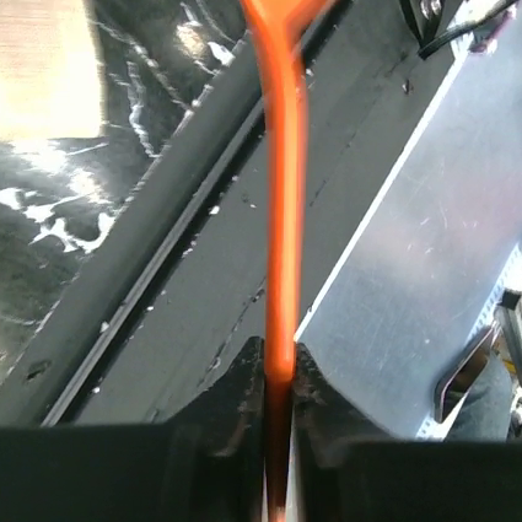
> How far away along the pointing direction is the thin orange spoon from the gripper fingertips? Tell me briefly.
About 0.4 inches, forward only.
